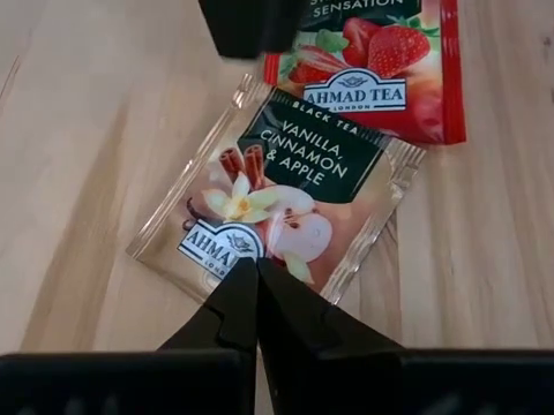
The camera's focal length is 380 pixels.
Need to know how long the white logo at (x=354, y=92) is before moving on. Measure in inches. Tell me briefly. About 1.1 in, I think.
Please report the distance between the lens and the white logo at (x=354, y=92). Measure in inches. Tell me briefly. Around 4.2 in.
